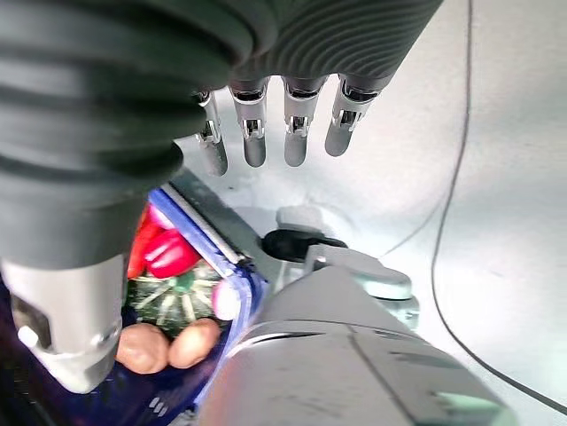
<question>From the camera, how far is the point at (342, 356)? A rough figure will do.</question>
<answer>Approximately 13 cm</answer>
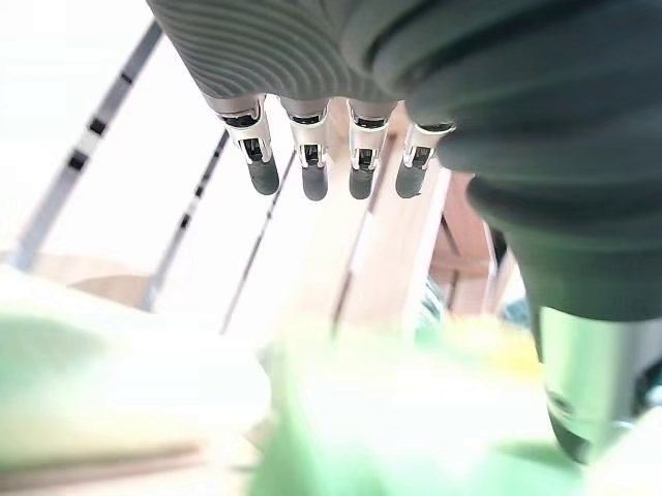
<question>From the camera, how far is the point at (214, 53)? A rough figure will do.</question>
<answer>Approximately 7 cm</answer>
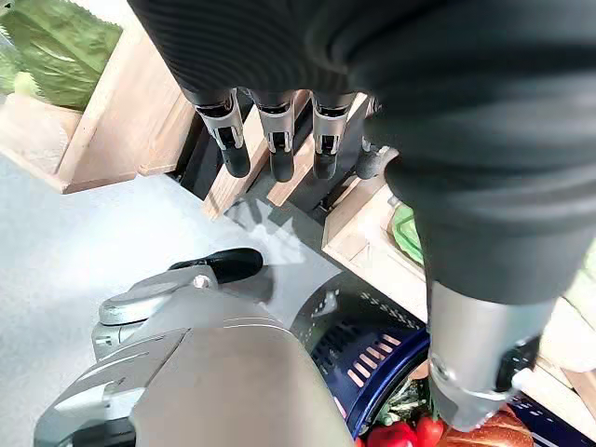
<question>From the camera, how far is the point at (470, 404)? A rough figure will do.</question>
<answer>Approximately 8 cm</answer>
